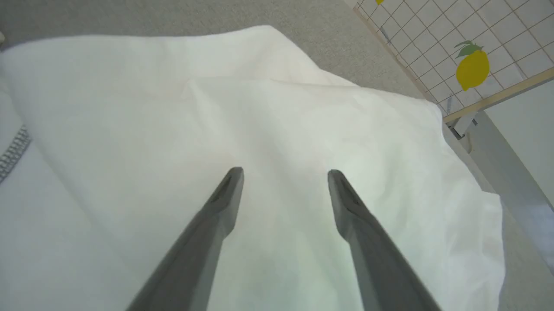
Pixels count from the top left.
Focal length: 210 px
Need the farther of point x=99, y=220 and point x=468, y=24 from the camera.
point x=468, y=24
Find the depth of point x=72, y=74.
12.1 centimeters
Tell me the distance between the camera and point x=397, y=107.
16.0 centimeters
Checking: how far is point x=206, y=239 from my camera right now?
7.2 centimeters
Estimate the distance between the camera and point x=129, y=75.
13.1 centimeters
Calculate the distance from point x=206, y=239 to point x=72, y=74.
13.4 centimeters
